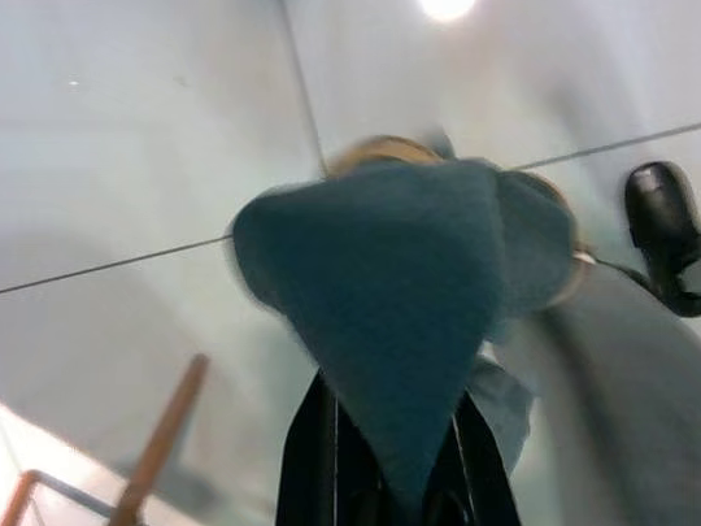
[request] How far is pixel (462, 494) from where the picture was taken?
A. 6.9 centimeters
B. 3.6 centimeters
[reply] A
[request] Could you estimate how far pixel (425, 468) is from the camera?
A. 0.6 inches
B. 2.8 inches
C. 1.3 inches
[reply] B
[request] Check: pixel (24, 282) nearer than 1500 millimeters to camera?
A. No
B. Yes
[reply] B
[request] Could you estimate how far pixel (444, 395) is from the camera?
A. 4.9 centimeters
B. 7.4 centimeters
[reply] B
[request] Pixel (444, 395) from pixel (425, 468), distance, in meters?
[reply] 0.010 meters
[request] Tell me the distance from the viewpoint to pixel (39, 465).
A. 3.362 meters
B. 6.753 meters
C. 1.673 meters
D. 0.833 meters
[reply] D
